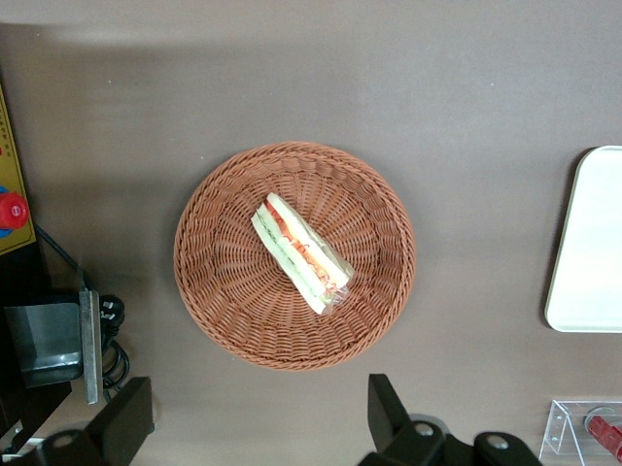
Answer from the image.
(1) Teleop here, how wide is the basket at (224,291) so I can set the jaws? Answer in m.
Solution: about 0.289 meters
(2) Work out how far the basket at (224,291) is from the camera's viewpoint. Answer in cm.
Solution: about 50.4 centimeters
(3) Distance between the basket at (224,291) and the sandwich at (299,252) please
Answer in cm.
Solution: about 15.2 centimeters
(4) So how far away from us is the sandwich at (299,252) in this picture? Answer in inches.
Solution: about 16.1 inches
